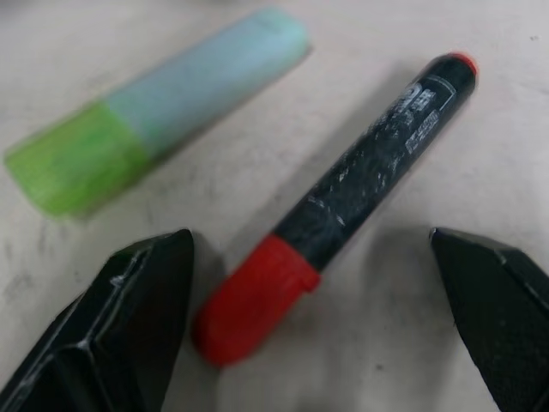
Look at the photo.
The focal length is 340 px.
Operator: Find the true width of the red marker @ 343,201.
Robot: 0.7 in
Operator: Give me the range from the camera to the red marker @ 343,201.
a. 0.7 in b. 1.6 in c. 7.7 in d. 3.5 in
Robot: d.
